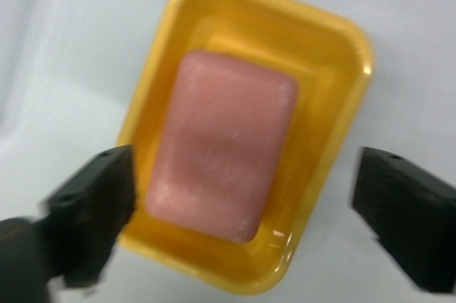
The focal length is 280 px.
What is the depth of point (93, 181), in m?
0.068
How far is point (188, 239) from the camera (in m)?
0.141
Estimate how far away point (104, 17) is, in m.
0.161
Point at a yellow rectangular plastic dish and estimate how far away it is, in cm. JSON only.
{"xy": [325, 77], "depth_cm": 13.7}
